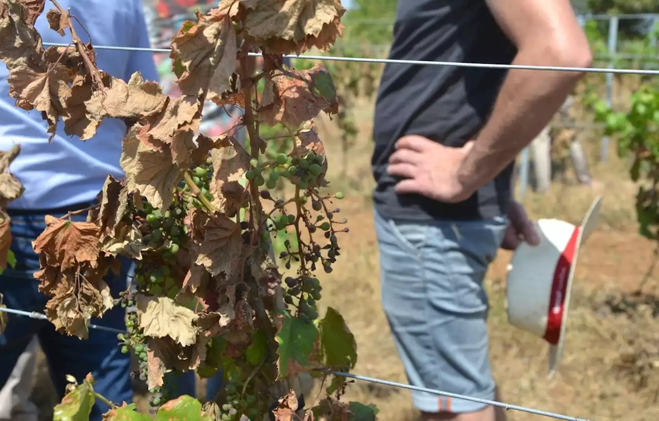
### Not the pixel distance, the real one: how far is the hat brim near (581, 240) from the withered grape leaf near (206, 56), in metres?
0.869 metres

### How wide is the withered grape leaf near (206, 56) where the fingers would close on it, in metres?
0.073 metres wide.

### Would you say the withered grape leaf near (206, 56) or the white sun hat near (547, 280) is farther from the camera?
The white sun hat is further.

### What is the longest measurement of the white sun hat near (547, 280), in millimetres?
Approximately 316 millimetres.

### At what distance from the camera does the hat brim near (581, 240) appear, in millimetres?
Roughly 1796 millimetres from the viewpoint.

